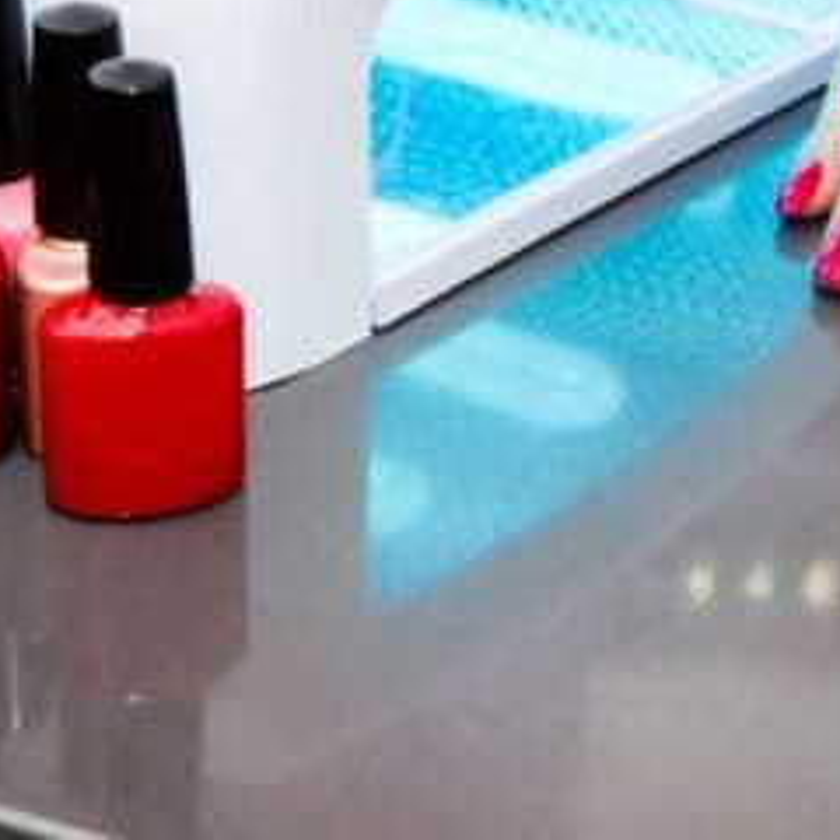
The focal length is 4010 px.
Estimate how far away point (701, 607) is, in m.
0.610
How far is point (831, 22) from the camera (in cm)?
80.1
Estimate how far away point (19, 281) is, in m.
0.636
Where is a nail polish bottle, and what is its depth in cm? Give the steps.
Pixel: (141, 330)
Opposite edges: (138, 64), (145, 516)
Size in pixels = sqrt((145 - 138)^2 + (516 - 64)^2) = 452 px
Physical size ≈ 7.0 cm
Distance from the camera = focal length * physical size / size in pixels = 4010 * 7.0 / 452 = 62.1 cm
